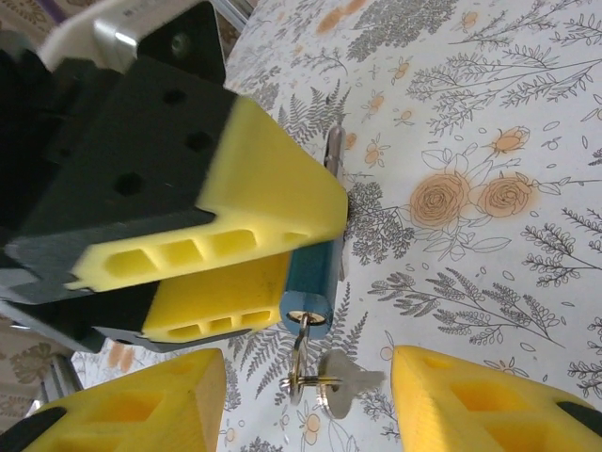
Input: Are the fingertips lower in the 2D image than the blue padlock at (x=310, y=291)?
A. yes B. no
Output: A.
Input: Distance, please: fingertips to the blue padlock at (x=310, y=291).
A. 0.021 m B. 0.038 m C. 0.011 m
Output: A.
